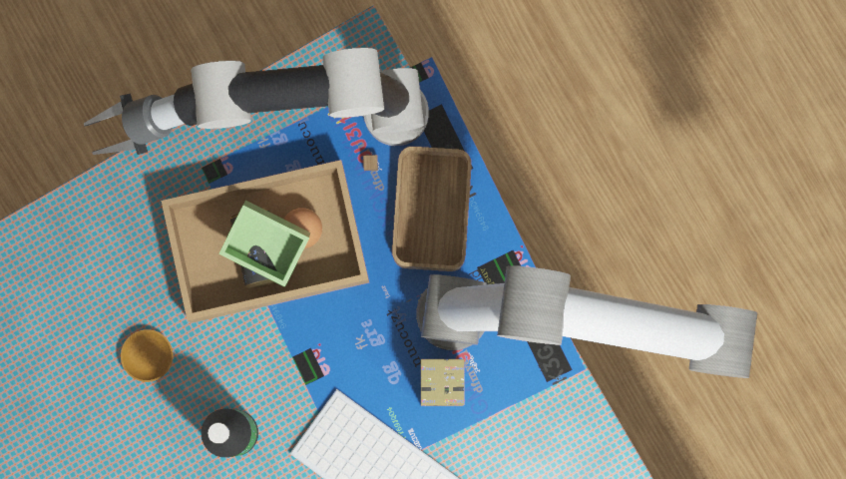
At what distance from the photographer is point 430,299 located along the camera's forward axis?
3345mm

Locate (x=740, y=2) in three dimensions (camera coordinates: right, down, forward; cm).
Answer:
(66.9, -49.9, 447.5)

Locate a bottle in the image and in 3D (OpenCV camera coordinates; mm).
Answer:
(229, 433), at (-293, 295, 3227)

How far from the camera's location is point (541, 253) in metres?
4.43

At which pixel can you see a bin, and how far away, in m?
(431, 209), 3.524 m

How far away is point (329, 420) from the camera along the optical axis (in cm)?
347.9

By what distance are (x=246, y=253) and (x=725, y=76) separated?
4.637ft

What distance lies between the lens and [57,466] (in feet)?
11.45

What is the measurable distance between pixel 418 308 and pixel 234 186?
36.0 centimetres

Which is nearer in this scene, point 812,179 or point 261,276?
point 261,276

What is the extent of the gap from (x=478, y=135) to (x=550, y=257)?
0.30m

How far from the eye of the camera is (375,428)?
3.48 meters

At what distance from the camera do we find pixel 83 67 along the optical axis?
4.46 metres

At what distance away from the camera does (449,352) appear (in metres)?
3.51

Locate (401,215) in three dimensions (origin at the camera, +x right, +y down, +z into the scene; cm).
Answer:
(-3.6, -4.1, 352.3)

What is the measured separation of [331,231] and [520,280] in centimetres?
64.0

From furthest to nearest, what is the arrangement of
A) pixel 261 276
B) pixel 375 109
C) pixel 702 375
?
pixel 702 375 → pixel 261 276 → pixel 375 109

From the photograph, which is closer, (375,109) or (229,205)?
(375,109)

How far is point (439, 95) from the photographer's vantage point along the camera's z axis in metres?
3.54
